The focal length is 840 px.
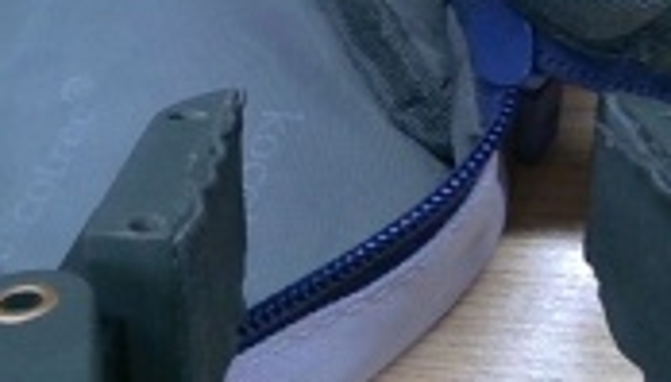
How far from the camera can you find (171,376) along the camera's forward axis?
7.5 centimetres

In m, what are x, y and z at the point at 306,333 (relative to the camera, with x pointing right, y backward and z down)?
(-0.004, -0.108, 0.018)

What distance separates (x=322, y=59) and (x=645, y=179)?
0.290ft

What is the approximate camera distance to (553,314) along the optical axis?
0.139 meters

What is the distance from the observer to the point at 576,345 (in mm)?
136

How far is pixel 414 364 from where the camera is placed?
14.2 cm

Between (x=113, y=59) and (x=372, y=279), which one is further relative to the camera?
(x=113, y=59)

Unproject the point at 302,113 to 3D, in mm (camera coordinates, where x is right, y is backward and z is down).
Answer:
(-6, -157, -15)

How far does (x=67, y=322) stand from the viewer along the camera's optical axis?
0.068m

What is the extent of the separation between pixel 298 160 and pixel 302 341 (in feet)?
0.154

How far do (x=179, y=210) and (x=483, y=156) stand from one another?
0.049 m

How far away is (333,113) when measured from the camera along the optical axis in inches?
6.13

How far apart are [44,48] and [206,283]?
4.49 inches

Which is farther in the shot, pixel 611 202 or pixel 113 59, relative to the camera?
pixel 113 59

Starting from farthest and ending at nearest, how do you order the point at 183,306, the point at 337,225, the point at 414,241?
the point at 337,225 > the point at 414,241 > the point at 183,306

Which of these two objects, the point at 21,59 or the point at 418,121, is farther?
the point at 21,59

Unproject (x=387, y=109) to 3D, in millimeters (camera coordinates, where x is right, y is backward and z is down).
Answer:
(10, -153, -15)

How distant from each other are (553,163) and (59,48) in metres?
0.102

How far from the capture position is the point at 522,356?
0.452 feet

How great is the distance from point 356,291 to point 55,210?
7.3 cm

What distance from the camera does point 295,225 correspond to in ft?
0.484

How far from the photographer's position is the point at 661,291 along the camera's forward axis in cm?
8.1

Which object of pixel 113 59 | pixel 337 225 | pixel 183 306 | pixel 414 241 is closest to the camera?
pixel 183 306
